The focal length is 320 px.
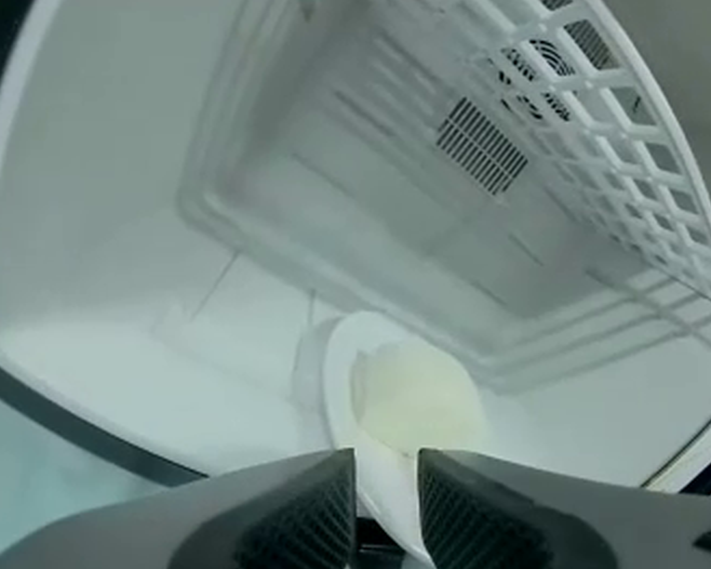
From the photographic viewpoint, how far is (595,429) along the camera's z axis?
0.219m

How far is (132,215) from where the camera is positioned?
0.152 metres

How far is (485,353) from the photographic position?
352mm

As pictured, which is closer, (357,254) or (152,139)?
(152,139)

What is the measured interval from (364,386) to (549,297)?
26.5 centimetres

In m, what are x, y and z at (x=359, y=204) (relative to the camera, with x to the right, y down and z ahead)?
(0.003, -0.069, 0.276)

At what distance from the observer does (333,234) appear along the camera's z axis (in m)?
0.286

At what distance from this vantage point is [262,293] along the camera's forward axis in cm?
21.2

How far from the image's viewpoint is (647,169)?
0.131m

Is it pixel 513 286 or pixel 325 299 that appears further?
pixel 513 286

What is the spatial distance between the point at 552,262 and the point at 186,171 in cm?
34.5

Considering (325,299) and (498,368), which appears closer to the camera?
(325,299)

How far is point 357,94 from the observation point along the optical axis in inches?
9.32

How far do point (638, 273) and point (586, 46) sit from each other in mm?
222

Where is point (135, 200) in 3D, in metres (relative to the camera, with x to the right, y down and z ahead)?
(-0.109, -0.041, 0.146)

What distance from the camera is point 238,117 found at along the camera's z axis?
8.59 inches

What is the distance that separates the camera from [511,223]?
11.56 inches

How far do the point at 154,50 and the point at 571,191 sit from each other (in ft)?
1.084

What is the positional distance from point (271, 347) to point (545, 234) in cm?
28.5

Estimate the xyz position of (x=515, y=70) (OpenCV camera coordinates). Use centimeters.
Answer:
(9.0, -12.5, 15.4)

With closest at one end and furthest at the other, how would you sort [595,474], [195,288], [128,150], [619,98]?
[128,150]
[195,288]
[595,474]
[619,98]

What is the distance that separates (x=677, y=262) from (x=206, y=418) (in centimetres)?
32.3

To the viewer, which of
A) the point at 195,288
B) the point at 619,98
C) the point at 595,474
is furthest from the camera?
the point at 619,98
